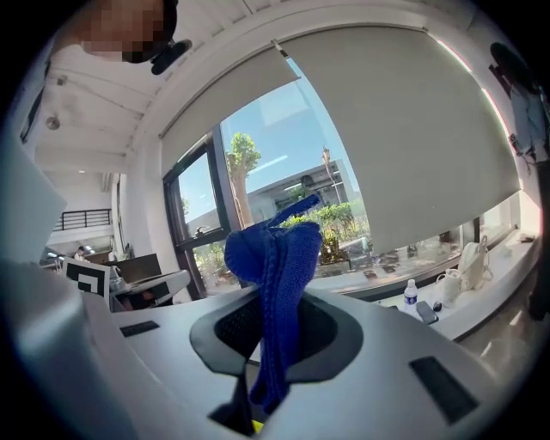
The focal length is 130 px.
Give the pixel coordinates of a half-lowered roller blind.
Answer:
(404, 138)

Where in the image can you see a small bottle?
[412,295]

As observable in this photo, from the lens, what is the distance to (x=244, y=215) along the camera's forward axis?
1.006 m

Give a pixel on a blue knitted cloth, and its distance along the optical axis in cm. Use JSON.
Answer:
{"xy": [273, 259], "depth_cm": 8.8}

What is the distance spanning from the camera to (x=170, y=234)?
1262 millimetres

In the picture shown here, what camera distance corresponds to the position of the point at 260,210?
950 millimetres

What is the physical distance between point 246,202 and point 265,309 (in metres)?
0.969

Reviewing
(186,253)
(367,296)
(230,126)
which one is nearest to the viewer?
(367,296)

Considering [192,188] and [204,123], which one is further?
[192,188]

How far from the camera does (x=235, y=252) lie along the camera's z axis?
0.099 meters

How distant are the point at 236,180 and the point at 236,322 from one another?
3.579ft

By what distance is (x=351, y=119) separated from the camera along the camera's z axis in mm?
545

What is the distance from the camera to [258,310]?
8.2 centimetres

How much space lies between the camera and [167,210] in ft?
4.145

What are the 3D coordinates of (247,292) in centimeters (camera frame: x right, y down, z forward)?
(-2.2, 5.2, 8.7)

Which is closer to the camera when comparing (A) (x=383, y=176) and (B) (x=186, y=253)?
(A) (x=383, y=176)

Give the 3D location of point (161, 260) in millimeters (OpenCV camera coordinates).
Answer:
(-1253, 414, 1089)

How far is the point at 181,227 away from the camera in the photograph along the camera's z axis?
131.1 cm

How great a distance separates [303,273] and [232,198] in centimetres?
101.3

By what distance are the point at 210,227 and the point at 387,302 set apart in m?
1.439
